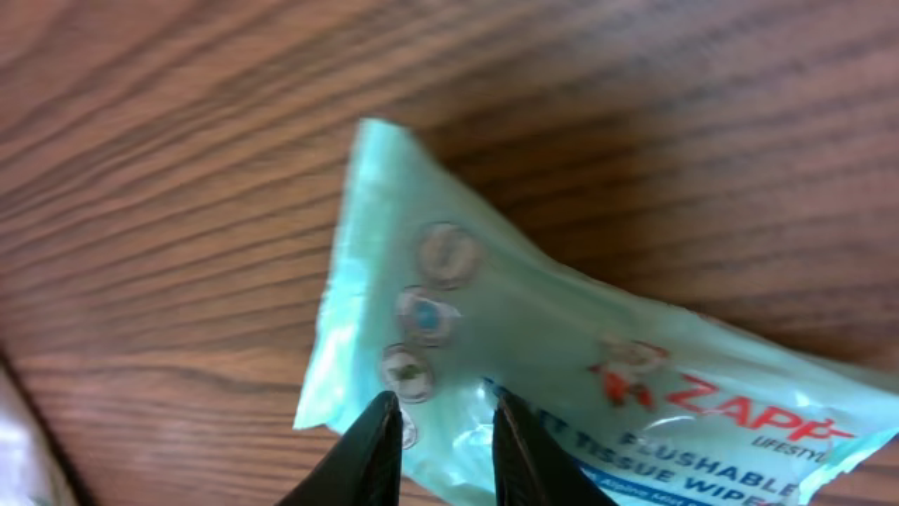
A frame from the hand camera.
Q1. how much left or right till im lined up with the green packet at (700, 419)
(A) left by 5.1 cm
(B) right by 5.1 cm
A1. (B)

